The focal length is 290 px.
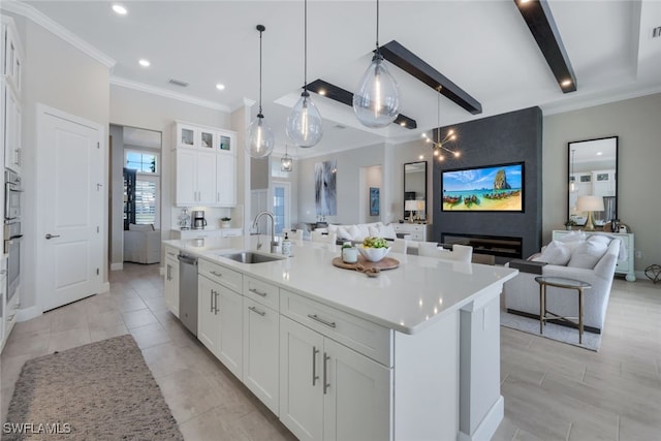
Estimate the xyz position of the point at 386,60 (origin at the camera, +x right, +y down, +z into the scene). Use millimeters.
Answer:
(804, -2288, 4105)

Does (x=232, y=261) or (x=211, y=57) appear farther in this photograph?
(x=211, y=57)

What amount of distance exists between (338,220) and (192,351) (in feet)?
23.6

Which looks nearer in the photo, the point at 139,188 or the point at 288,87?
the point at 288,87

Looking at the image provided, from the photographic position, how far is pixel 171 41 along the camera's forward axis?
3.66 metres

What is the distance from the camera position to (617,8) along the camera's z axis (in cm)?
328

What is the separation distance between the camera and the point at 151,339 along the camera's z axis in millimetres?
2721

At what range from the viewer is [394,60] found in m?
4.01

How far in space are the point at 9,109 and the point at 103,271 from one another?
2.33 metres

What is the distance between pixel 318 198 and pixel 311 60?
6.24m

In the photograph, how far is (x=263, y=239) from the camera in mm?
3549

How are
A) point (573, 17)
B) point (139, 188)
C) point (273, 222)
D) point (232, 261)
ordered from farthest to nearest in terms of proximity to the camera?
point (139, 188), point (573, 17), point (273, 222), point (232, 261)

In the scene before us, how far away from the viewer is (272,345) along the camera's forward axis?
1.58 m

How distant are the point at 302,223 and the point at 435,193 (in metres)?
5.08

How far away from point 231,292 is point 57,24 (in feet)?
13.1

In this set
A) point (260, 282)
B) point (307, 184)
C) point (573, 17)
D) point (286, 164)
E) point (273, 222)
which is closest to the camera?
point (260, 282)

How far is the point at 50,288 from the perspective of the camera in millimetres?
3410

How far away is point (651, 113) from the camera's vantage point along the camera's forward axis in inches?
193

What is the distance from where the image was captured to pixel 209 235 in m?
5.31

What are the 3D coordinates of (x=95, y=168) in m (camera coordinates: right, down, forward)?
(-3.22, -0.71, 3.94)

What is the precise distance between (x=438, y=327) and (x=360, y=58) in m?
4.18

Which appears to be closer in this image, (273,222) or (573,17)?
(273,222)

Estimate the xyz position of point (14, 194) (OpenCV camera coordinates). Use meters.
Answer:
(-3.05, -0.25, 2.78)
